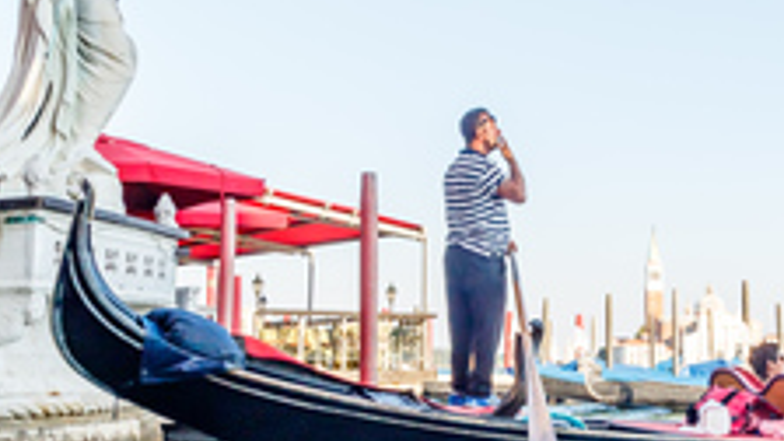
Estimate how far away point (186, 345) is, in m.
4.43
